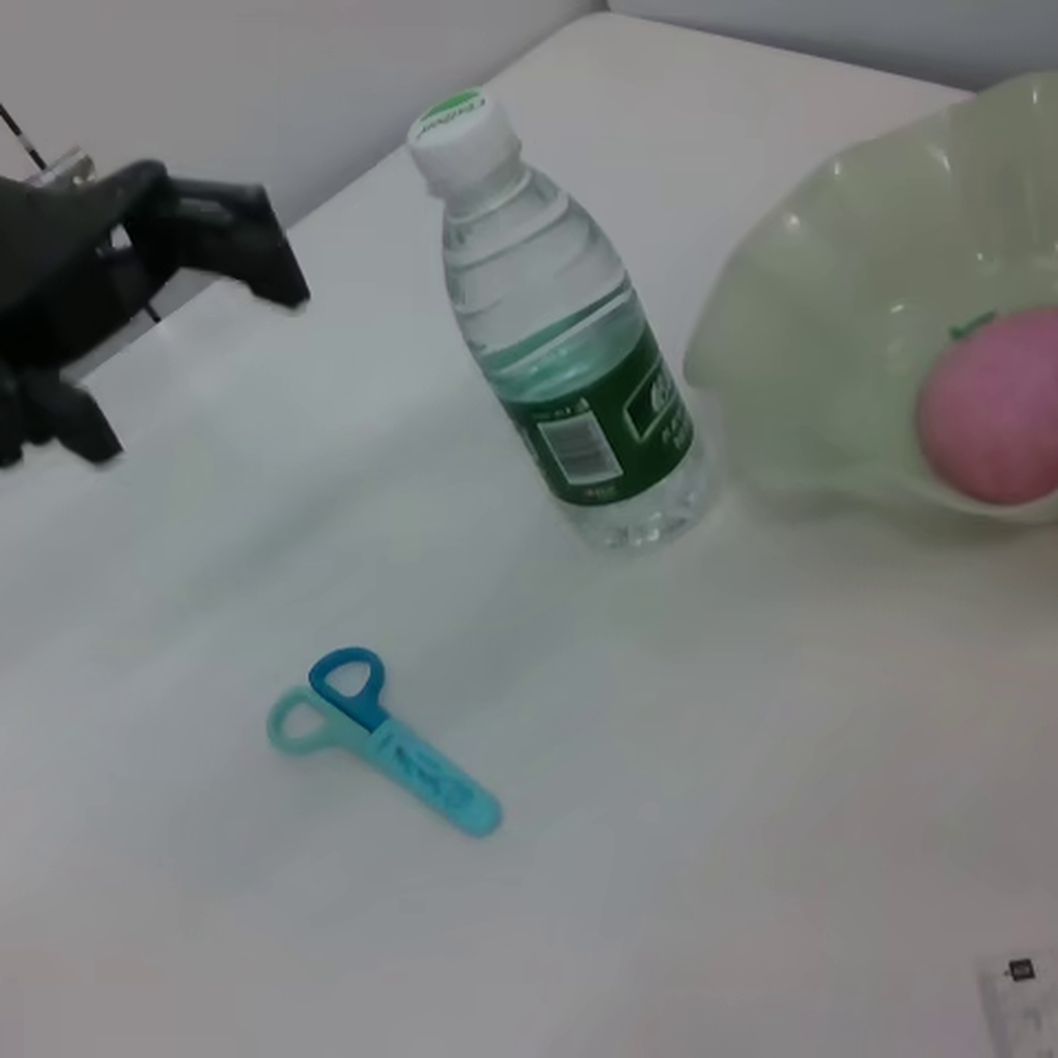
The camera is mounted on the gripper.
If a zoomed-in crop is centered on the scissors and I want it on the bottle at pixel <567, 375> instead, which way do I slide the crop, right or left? right
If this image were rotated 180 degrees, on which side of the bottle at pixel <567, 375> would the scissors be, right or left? right
